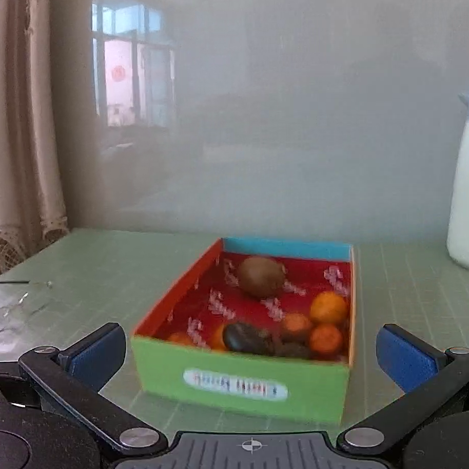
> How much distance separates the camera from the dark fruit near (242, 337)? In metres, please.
0.278 metres
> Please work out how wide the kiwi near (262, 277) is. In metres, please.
0.055 metres
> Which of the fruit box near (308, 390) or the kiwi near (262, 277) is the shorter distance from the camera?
the fruit box
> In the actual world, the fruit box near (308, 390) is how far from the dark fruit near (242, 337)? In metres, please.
0.063 metres
